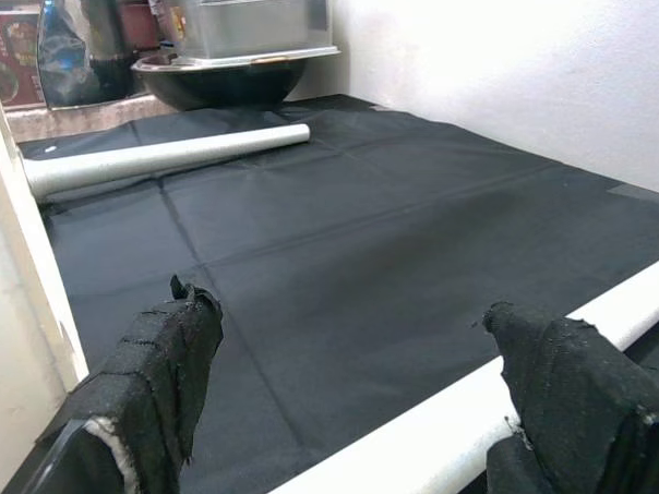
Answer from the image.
Query: which one is more distant the black bowl at (x=227, y=76) or the spot at (x=88, y=241)
A. the spot at (x=88, y=241) B. the black bowl at (x=227, y=76)
Result: B.
Query: which one is more distant the spot at (x=243, y=88) or the spot at (x=70, y=49)
A. the spot at (x=243, y=88) B. the spot at (x=70, y=49)
Result: B.
Query: which one is more distant the spot at (x=600, y=157) or the spot at (x=316, y=430)
A. the spot at (x=316, y=430) B. the spot at (x=600, y=157)
Result: B.
